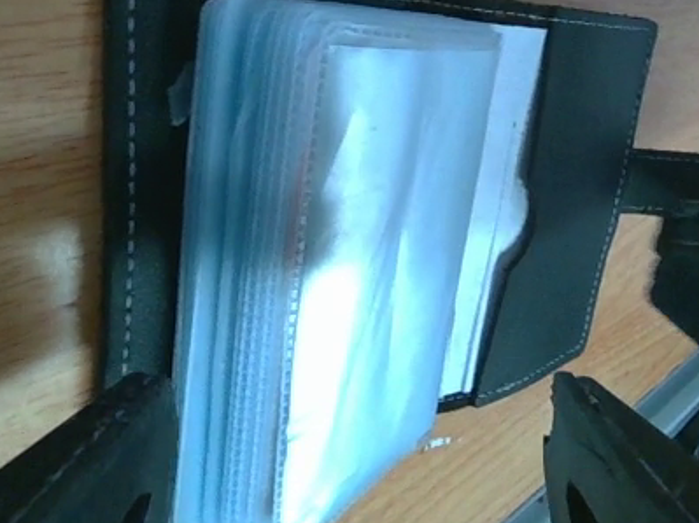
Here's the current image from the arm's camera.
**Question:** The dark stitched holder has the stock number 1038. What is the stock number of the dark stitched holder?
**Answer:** 1038

**Question:** From where this photo was taken, how far away is the point at pixel (x=510, y=195)? Report lengths in millimeters. Answer in a sentence.
**Answer:** I'd say 165mm.

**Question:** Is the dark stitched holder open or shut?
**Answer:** It is lying open.

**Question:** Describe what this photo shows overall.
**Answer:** A dark holder with pale stitching and a stack of clear plastic sleeves lies on a wood-grain surface. Something white is tucked into a dark pocket on its right side. Two dark gripper fingers reach in from the lower corners.

**Question:** Side of the point at pixel (x=510, y=195) with respect to the end effector: left or right? Tell me briefly.
**Answer:** Right, as far as I can tell.

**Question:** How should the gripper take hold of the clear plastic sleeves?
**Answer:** Gently, without creasing or tearing them.

